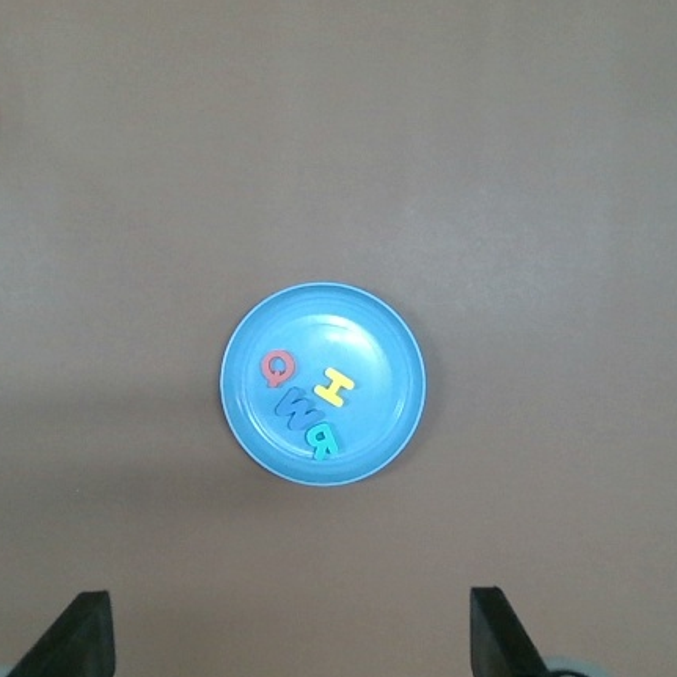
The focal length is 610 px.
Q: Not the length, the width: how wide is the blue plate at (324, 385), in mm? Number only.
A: 198
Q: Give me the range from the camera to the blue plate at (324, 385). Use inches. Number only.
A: 23.8
